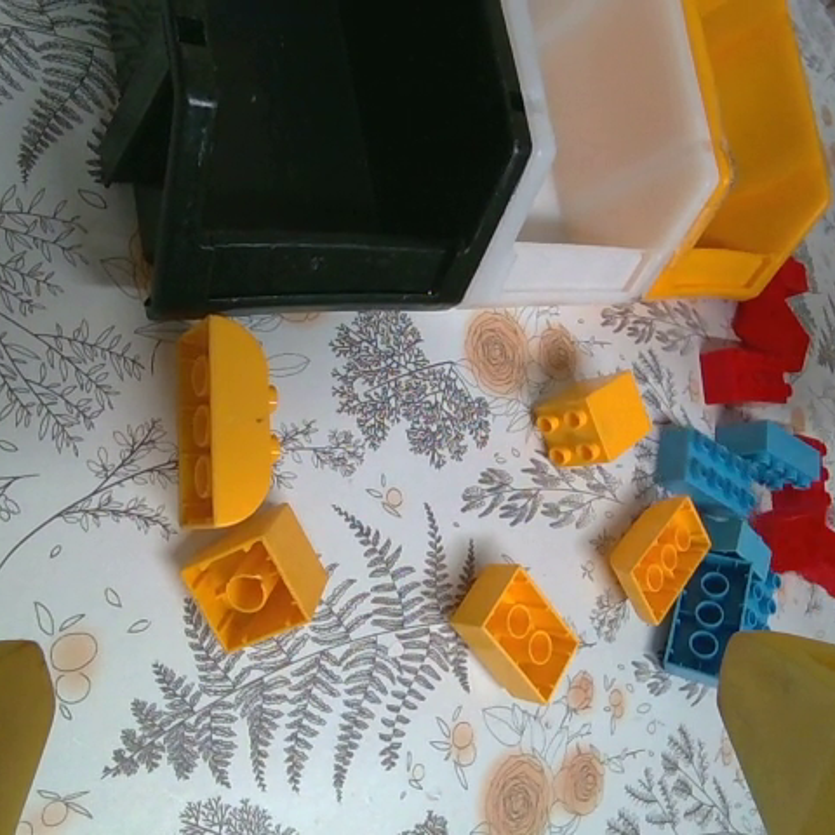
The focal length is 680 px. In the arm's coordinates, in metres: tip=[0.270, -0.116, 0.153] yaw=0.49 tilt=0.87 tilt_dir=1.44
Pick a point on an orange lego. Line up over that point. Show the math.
Orange lego: at (515, 634)
Going straight down, the gripper lands at: (122, 616)
Error right in the picture ≈ 0.148 m
Error up in the picture ≈ -0.012 m
Picture right, in the arm's axes = (cos(yaw), sin(yaw)) = (cos(0.49), sin(0.49)) = (0.882, 0.471)
Picture up, in the arm's axes = (-sin(yaw), cos(yaw)) = (-0.471, 0.882)
Move = error right × picture right + error up × picture up = 0.148 × (0.882, 0.471) + (-0.012) × (-0.471, 0.882) = (0.136, 0.059) m
New position = tip + move = (0.270, -0.116) + (0.136, 0.059) = (0.406, -0.057) m
Distance to move = √(0.136² + 0.059²) = 0.148 m
Lined up before the move (within 0.02 m)? 0.148 ≥ 0.02, so no
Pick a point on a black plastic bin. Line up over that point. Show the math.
Black plastic bin: at (322, 152)
Going straight down, the gripper lands at: (122, 616)
Error right in the picture ≈ 0.062 m
Error up in the picture ≈ 0.176 m
Picture right, in the arm's axes = (cos(yaw), sin(yaw)) = (cos(0.49), sin(0.49)) = (0.882, 0.471)
Picture up, in the arm's axes = (-sin(yaw), cos(yaw)) = (-0.471, 0.882)
Move = error right × picture right + error up × picture up = 0.062 × (0.882, 0.471) + 0.176 × (-0.471, 0.882) = (-0.028, 0.184) m
New position = tip + move = (0.270, -0.116) + (-0.028, 0.184) = (0.242, 0.068) m
Distance to move = √((-0.028)² + 0.184²) = 0.186 m
Lined up before the move (within 0.02 m)? 0.186 ≥ 0.02, so no
